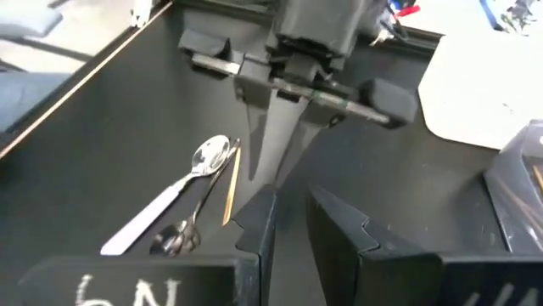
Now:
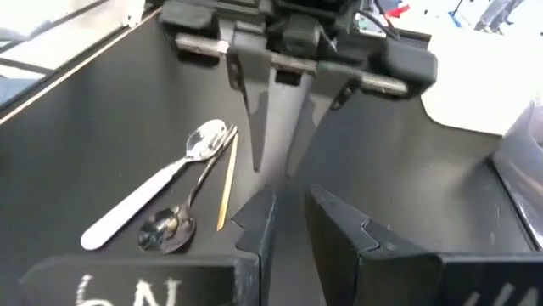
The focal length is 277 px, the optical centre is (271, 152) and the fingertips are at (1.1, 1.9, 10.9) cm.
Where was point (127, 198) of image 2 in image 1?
[136, 217]
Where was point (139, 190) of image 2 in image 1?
[147, 209]
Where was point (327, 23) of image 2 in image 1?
[324, 62]
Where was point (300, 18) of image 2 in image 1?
[301, 57]
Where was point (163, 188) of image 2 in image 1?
[170, 204]
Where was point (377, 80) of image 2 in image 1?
[364, 111]
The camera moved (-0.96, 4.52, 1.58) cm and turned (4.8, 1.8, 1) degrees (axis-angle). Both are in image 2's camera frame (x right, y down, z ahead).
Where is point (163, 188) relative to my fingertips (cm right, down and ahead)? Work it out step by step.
Same point in image 1: (170, 204)
Lens distortion: small
Corrected for the turn = (170, 204) rotated by (-4.8, -1.8, -1) degrees = (159, 231)
Parallax in y = 231 - 188 = 43 px
Pixels from centre = 231 - 152 = 79 px
Depth = (focal length · move down - pixels from centre · move ahead) / parallax = (277 · 4.52 - 79 · 1.58) / 43 = (1252.04 - 124.82) / 43 = 1127.22 / 43 = 26.2 cm
Right of the camera = (x - centre x) · depth / focal length = (163 - 271) · 26.2 / 277 = -10.2 cm
Down from the camera = (y - centre y) · depth / focal length = (188 - 152) · 26.2 / 277 = 3.4 cm
Offset = (right, down, depth) - fingertips = (-10.2, 3.4, 26.2) - (1.1, 1.9, 10.9) = (-11.3, 1.5, 15.3) cm
Between the fingers? no
